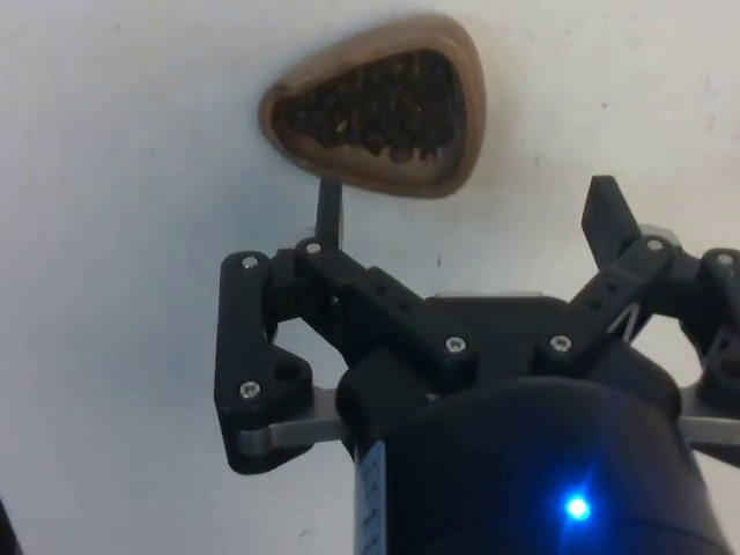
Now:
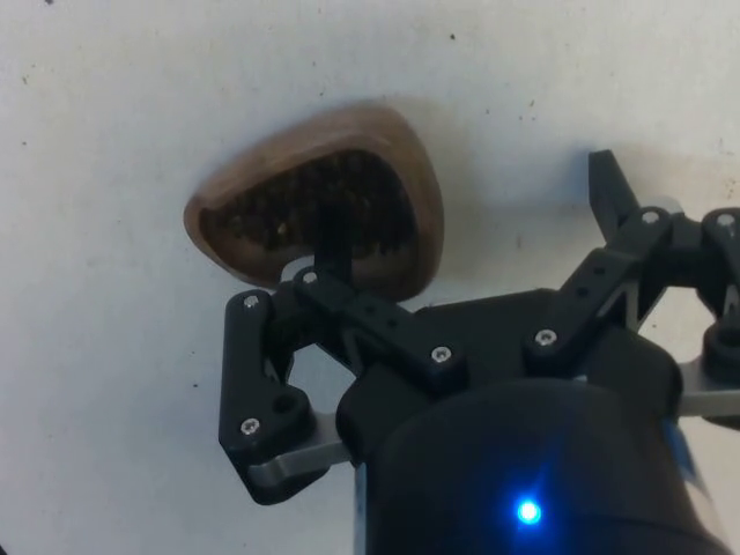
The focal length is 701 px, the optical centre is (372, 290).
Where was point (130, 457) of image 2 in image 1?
[143, 355]
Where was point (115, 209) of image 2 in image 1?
[189, 98]
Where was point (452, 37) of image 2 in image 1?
out of view
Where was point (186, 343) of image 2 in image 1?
[225, 237]
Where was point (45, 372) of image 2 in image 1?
[80, 260]
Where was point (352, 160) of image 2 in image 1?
[415, 66]
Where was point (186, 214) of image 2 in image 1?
[263, 101]
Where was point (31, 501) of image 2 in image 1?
[29, 401]
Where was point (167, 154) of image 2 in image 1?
[249, 48]
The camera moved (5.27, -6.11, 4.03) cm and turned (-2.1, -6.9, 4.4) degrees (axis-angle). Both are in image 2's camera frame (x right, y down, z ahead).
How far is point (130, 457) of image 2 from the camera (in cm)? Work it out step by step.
Same point in image 1: (143, 355)
Lens distortion: small
With the camera's turn undone = (143, 355) rotated by (2.1, 6.9, -4.4) degrees = (238, 341)
Disparity in y = 341 - 457 = -116 px
Pixels from centre = 341 - 290 = 51 px
Depth = (focal length · move down - pixels from centre · move ahead) / disparity = (701 · (-6.11) - 51 · 4.03) / (-116) = (-4283.11 - 205.53) / (-116) = -4488.64 / (-116) = 38.7 cm
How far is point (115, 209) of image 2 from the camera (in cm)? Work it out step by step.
Same point in image 1: (189, 98)
Lens distortion: small
With the camera's turn undone = (189, 98) rotated by (2.1, 6.9, -4.4) degrees = (261, 87)
Disparity in x = 261 - 115 = 146 px
Pixels from centre = 261 - 372 = -111 px
Depth = (focal length · move right - pixels from centre · move ahead) / disparity = (701 · 5.27 - (-111) · 4.03) / 146 = (3694.27 - (-447.33)) / 146 = 4141.6 / 146 = 28.4 cm
